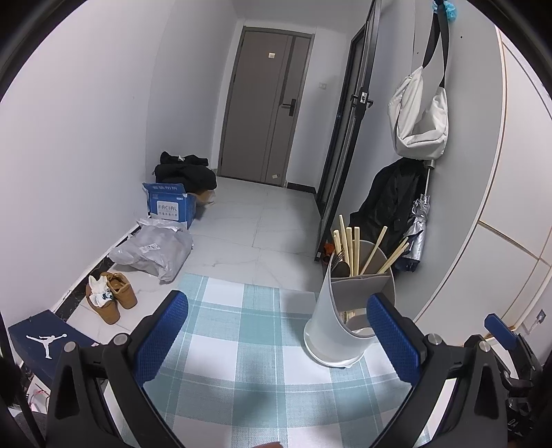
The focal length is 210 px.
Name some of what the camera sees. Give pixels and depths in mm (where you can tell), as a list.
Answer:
- grey bag (155,248): 894 mm
- blue box (169,205): 1228 mm
- shoebox (45,339)
- holder (340,326): 235 mm

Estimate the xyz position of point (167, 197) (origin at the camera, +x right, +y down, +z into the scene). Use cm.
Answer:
(-67.5, -23.1, 119.3)

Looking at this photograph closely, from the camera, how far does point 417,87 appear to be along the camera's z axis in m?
0.391

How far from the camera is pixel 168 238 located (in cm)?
99.4

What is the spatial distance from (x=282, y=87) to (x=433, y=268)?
93.62 inches

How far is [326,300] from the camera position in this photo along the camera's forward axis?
0.254 m

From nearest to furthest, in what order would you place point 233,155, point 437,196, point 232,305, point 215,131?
point 232,305, point 437,196, point 215,131, point 233,155

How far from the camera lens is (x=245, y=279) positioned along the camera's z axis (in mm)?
1055

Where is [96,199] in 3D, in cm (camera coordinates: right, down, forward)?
(-82.3, -16.6, 71.3)

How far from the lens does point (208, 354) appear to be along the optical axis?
0.889 ft

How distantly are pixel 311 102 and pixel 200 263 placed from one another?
6.866 feet

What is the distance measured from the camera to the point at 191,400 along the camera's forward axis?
0.655 feet

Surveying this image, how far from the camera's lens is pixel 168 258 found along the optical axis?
878 mm

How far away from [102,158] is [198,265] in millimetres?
745

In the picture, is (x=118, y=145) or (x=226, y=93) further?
(x=226, y=93)

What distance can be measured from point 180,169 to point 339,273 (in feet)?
3.806

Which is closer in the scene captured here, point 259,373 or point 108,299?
point 259,373

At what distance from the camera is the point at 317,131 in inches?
87.51
